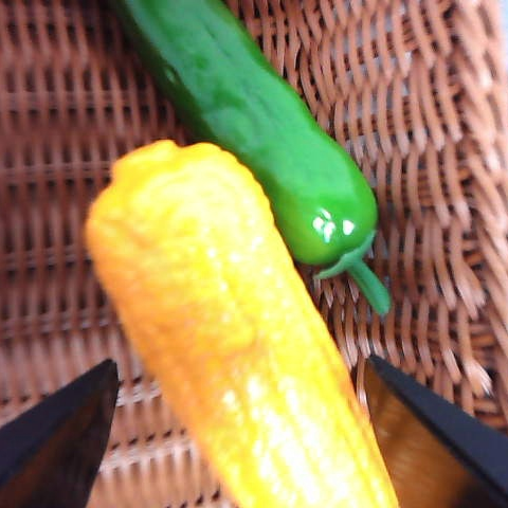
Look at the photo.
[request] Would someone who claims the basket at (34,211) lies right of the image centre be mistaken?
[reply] Yes.
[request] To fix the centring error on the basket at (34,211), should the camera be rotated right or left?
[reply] Left.
